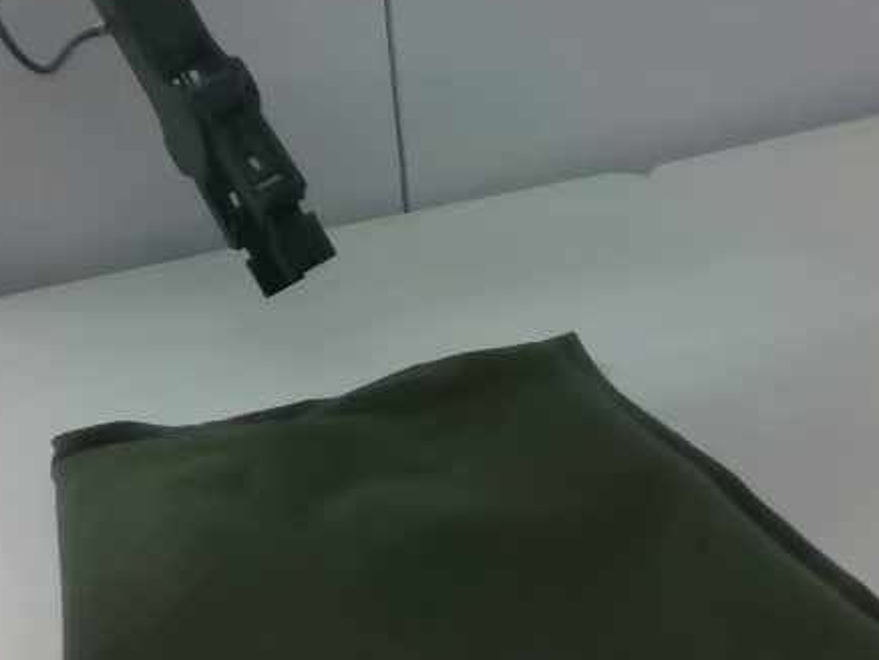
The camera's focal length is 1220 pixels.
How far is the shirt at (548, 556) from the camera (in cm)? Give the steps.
True size ≈ 26.0 cm
Endpoints: (61, 556), (825, 556)
Apparent size = 825 - 61 = 764 px
Depth = focal length · true size / apparent size = 1220 · 26.0 / 764 = 41.5 cm
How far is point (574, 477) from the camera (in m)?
0.434
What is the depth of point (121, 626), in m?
0.388
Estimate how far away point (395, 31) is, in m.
0.792
